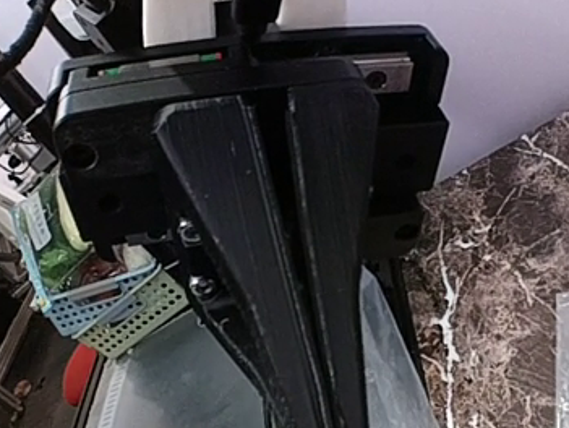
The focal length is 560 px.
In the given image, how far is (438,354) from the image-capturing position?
46.1 cm

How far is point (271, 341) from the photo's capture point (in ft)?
0.312

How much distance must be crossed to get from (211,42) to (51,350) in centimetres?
367.1

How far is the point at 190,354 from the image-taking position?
726 mm

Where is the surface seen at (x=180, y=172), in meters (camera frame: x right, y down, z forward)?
(-0.020, -0.008, 0.106)

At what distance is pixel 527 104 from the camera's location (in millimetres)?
620

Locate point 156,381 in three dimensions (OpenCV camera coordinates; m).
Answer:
(-0.180, 0.228, 0.731)

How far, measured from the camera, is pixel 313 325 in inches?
3.88

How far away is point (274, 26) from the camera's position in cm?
13.5

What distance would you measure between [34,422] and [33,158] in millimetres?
2471

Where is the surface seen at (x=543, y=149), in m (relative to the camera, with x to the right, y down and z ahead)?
(0.289, -0.075, 0.574)

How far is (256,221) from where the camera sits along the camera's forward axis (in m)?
0.103

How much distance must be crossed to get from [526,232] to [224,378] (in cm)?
37.8

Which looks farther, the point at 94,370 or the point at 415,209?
the point at 94,370

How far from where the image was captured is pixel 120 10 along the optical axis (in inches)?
8.59

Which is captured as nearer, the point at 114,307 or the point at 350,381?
the point at 350,381

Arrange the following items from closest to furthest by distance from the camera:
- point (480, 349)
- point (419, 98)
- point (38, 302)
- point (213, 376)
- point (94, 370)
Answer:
point (419, 98) < point (480, 349) < point (213, 376) < point (38, 302) < point (94, 370)

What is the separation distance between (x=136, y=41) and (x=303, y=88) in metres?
0.141

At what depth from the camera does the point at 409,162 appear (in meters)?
0.151

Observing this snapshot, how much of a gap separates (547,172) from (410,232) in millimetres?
450

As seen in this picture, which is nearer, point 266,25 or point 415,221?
point 266,25

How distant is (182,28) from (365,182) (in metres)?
0.061

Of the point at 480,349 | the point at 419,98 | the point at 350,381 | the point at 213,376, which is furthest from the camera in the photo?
the point at 213,376
